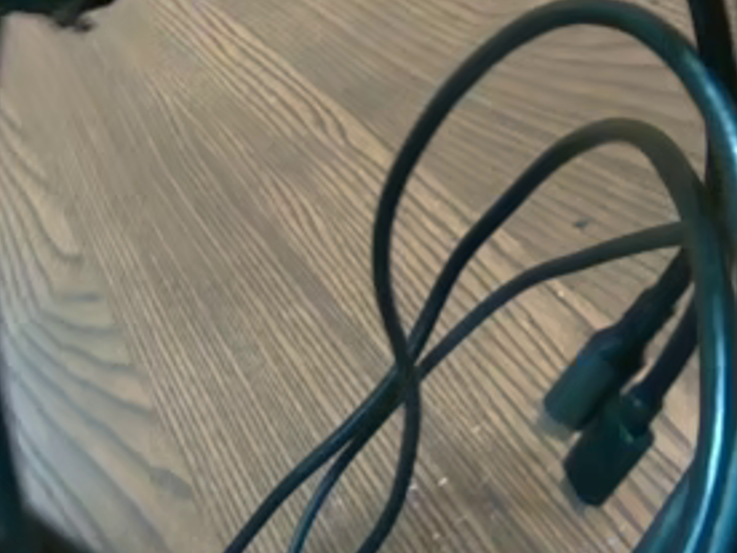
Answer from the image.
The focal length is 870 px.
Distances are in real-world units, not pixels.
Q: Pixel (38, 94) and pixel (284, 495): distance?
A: Estimated: 42.1 cm.
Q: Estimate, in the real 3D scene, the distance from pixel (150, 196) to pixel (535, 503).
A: Roughly 28.6 cm.
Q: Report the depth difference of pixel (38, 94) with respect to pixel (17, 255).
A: Depth difference is 12.9 cm.
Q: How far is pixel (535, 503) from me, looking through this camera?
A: I'd estimate 28.9 cm.
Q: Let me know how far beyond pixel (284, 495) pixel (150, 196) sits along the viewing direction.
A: Approximately 16.1 cm.
